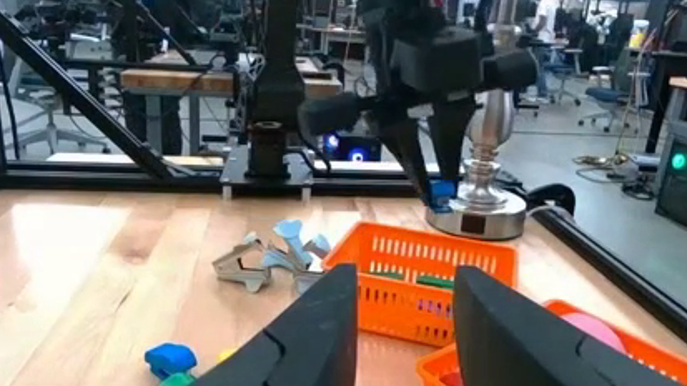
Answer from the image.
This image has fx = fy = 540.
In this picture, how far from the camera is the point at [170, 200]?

roughly 70.5 cm

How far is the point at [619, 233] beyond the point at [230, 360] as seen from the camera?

roughly 288.0 cm

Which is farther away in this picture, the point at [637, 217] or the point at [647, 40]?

the point at [647, 40]

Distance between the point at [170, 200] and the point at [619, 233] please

roughly 285.9 cm

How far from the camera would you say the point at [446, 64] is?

roughly 37.0 cm

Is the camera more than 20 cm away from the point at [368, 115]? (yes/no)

yes

